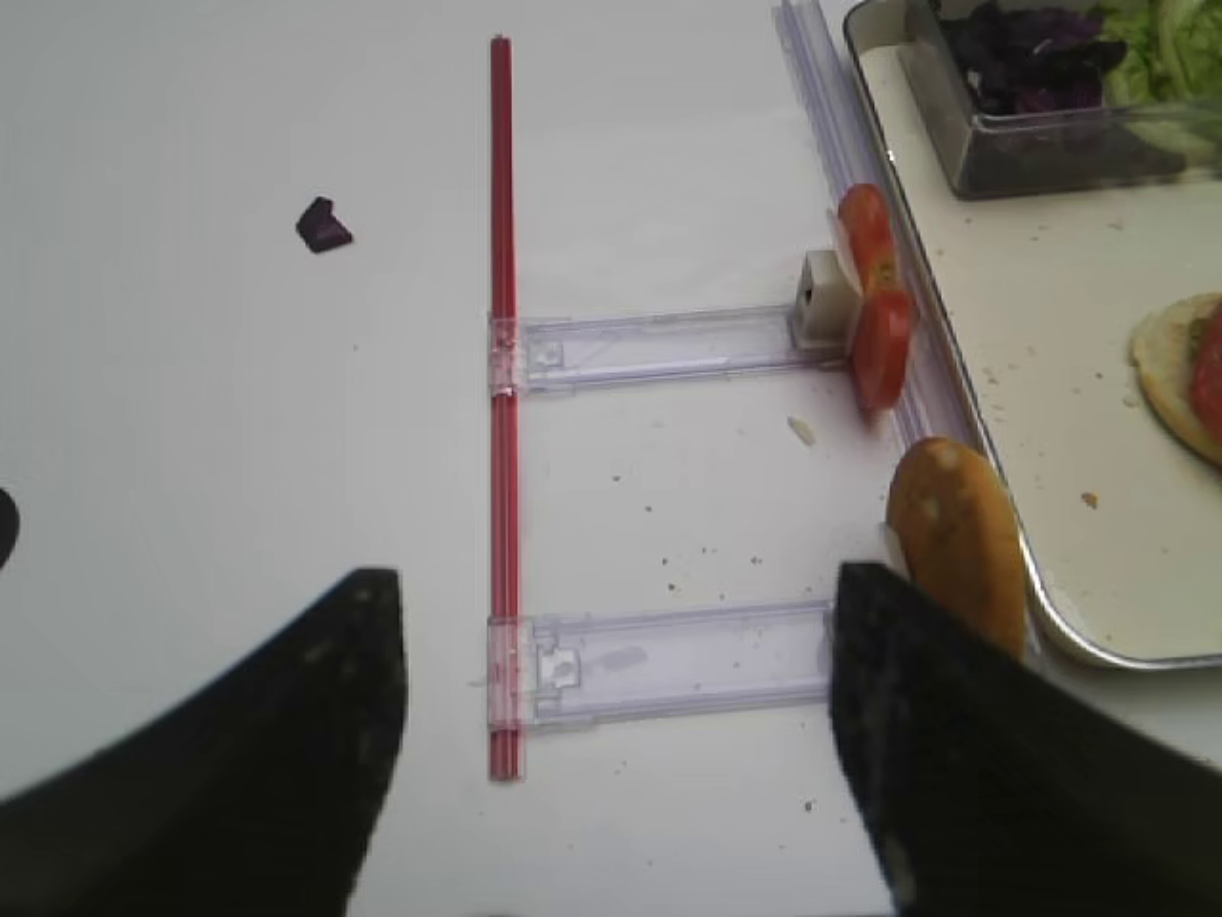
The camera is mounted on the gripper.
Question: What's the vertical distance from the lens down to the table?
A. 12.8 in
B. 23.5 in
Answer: A

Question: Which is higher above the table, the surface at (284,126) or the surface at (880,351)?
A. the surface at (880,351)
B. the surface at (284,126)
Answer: A

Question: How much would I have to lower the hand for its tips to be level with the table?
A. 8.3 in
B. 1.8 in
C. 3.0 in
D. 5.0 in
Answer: A

